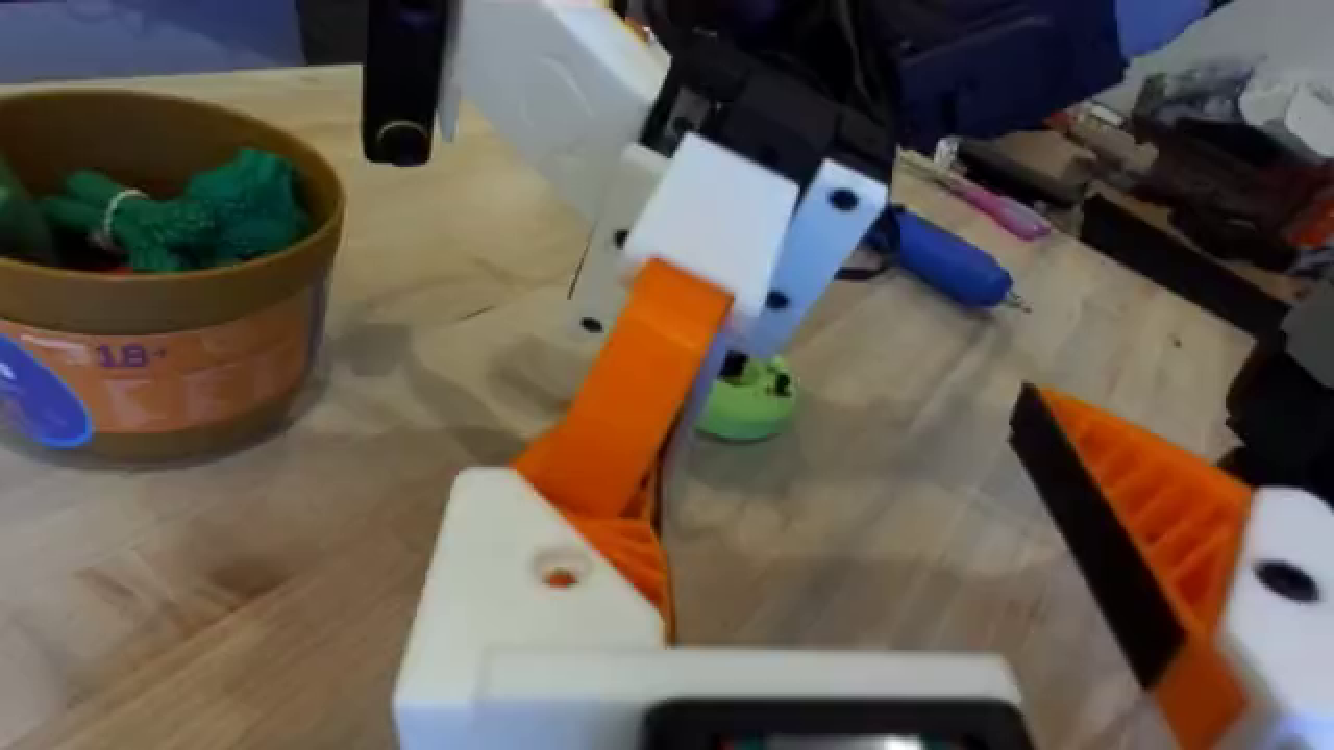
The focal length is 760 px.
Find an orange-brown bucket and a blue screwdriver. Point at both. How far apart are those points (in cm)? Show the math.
Orange-brown bucket: at (169, 313), depth ≈ 24.9 cm
Blue screwdriver: at (949, 259), depth ≈ 63.9 cm
Gap across the image ≈ 41.2 cm
Depth gap = 63.9 - 24.9 = 39.0 cm
Straight-line distance = √(gap across the image² + depth gap²) = √(41.2² + 39.0²) = 56.7 cm
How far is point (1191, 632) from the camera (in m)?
0.12
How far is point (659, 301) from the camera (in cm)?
15.4
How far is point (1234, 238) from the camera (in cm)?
150.1
